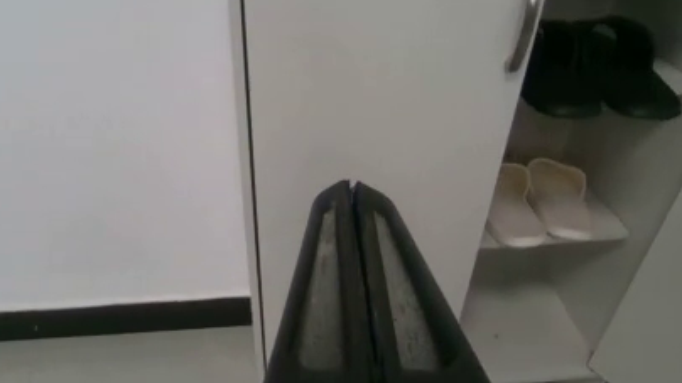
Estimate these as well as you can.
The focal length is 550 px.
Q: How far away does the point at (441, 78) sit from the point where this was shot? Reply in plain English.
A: I'd say 49.7 centimetres.
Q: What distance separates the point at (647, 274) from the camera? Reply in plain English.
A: Estimated at 71.7 centimetres.
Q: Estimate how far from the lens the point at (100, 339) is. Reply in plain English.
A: Depth: 97.2 centimetres.
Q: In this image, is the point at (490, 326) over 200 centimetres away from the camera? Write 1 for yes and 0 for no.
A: 0
